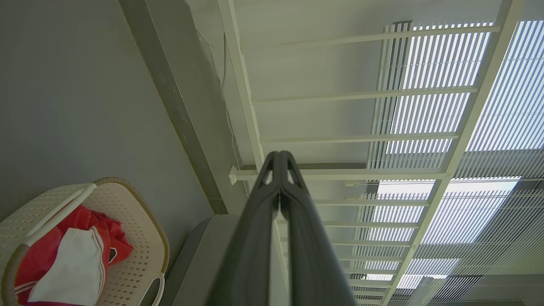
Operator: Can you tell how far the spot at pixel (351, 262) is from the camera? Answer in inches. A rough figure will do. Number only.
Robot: 55
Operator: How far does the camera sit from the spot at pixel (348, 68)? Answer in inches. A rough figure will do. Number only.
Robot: 35
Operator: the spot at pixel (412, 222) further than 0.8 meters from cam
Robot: Yes.
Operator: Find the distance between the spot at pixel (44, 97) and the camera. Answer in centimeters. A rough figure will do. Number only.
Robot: 36
